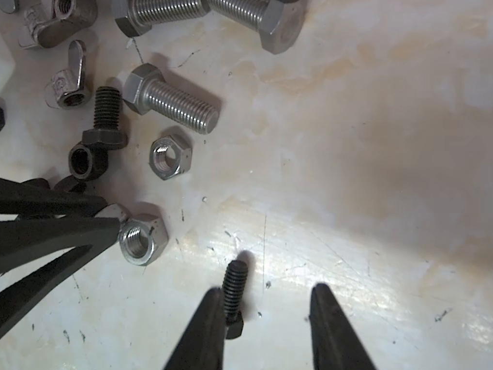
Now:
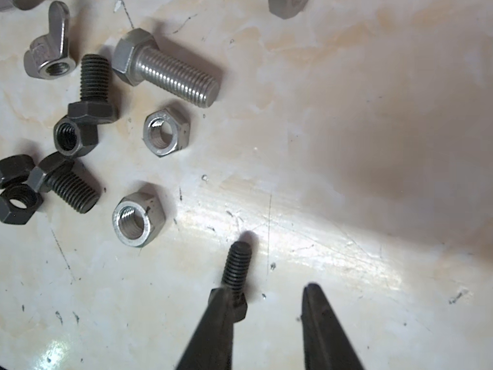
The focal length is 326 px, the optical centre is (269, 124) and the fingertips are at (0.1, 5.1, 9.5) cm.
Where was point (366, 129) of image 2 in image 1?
[352, 152]
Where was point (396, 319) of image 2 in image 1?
[385, 337]
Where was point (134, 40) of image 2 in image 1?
[143, 74]
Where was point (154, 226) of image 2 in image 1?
[158, 245]
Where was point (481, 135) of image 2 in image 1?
[457, 158]
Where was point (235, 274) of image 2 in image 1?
[232, 291]
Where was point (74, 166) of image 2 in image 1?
[85, 188]
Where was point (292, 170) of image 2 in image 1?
[286, 192]
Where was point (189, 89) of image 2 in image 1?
[191, 117]
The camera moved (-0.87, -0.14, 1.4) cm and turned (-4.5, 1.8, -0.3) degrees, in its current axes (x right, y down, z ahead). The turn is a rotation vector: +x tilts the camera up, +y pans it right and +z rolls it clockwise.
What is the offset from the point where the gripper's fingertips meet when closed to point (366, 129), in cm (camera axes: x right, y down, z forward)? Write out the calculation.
In image 1: (352, 152)
Lens distortion: small
With the camera's turn undone = (352, 152) rotated by (4.5, -1.8, 0.3) degrees = (341, 127)
Shift in x = 341 - 366 = -25 px
Pixels from centre = 341 - 269 = 72 px
Depth = (focal length * move right - pixels from centre * move ahead) / shift = (326 * (-0.87) - 72 * 1.4) / (-25) = (-283.62 - 100.8) / (-25) = -384.42 / (-25) = 15.4 cm
Right of the camera = (x - centre x) * depth / focal length = (366 - 269) * 15.4 / 326 = 4.6 cm
Down from the camera = (y - centre y) * depth / focal length = (129 - 124) * 15.4 / 326 = 0.2 cm
From the fingertips = (right, down, depth) - fingertips = (4.6, 0.2, 15.4) - (0.1, 5.1, 9.5) = (4.5, -4.9, 5.9) cm
Between the fingers? no
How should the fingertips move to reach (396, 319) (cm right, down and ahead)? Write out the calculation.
In image 1: (385, 337)
Lens distortion: small
With the camera's turn undone = (385, 337) rotated by (4.5, -1.8, 0.3) degrees = (368, 301)
Shift in x = 368 - 396 = -28 px
Pixels from centre = 368 - 269 = 99 px
Depth = (focal length * move right - pixels from centre * move ahead) / shift = (326 * (-0.87) - 99 * 1.4) / (-28) = (-283.62 - 138.6) / (-28) = -422.22 / (-28) = 15.1 cm
Right of the camera: about 5.9 cm
Down from the camera: about 8.5 cm
From the fingertips = (right, down, depth) - fingertips = (5.9, 8.5, 15.1) - (0.1, 5.1, 9.5) = (5.8, 3.4, 5.6) cm
Between the fingers? no
